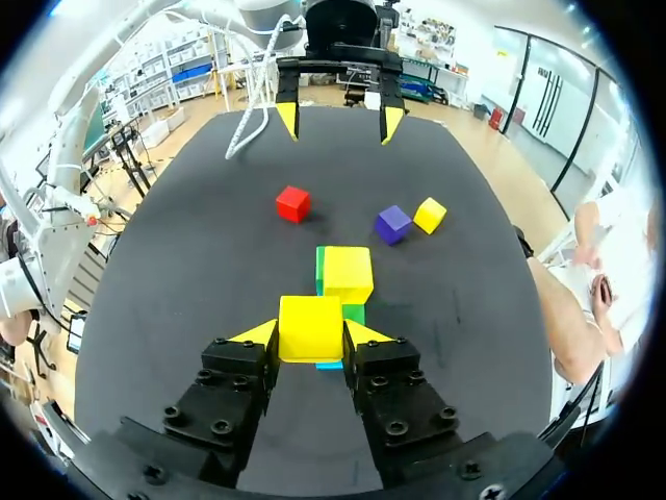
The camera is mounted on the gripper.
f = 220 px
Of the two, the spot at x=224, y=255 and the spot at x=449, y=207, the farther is the spot at x=449, y=207.
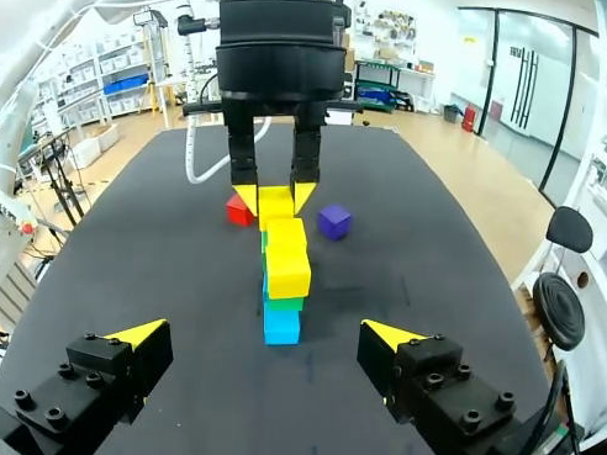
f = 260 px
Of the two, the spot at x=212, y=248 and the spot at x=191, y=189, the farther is the spot at x=191, y=189.
